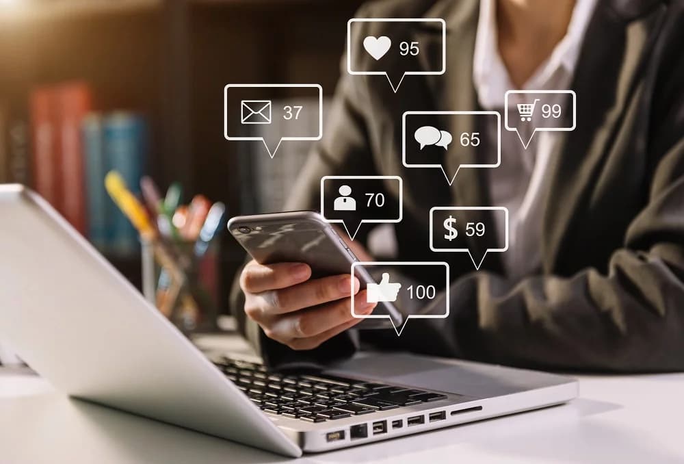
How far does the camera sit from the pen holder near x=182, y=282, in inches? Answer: approximately 47.9 inches
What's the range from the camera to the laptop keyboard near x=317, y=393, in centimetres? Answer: approximately 86.7 centimetres
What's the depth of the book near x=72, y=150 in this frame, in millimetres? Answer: approximately 1643 millimetres
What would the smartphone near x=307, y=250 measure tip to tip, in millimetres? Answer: approximately 134 millimetres
